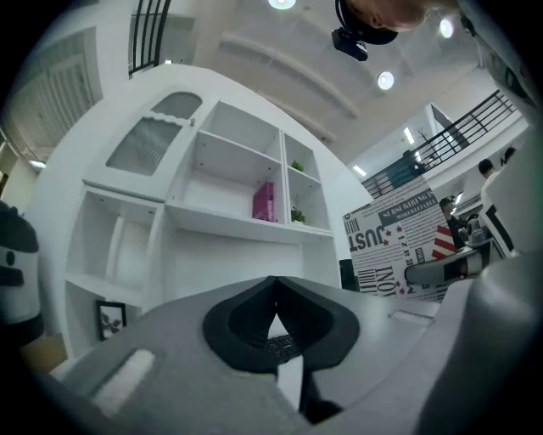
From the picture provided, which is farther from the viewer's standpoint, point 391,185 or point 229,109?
point 391,185

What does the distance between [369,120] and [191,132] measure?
5479 millimetres

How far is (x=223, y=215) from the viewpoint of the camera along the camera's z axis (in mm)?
371

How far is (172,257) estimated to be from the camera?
0.435m

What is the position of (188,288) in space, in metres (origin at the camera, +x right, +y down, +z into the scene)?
(-0.352, 0.309, 0.435)

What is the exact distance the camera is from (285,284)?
0.298 ft

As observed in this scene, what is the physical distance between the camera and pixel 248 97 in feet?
4.228

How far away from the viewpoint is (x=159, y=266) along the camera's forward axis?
0.921 feet

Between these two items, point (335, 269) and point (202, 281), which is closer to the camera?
point (202, 281)

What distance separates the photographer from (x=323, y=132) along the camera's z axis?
431.0cm

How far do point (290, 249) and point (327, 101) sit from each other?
5117mm

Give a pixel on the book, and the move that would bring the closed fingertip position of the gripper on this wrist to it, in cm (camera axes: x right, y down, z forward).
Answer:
[264,203], offset (-4.9, -10.5, 48.6)

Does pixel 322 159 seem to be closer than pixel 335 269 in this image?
No

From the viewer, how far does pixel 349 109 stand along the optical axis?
10.939 ft

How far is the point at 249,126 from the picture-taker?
2.250 ft

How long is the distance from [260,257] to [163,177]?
0.539 metres

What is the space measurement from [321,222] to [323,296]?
0.653m

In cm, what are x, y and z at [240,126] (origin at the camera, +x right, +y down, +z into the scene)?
(-19.8, -53.9, 68.0)
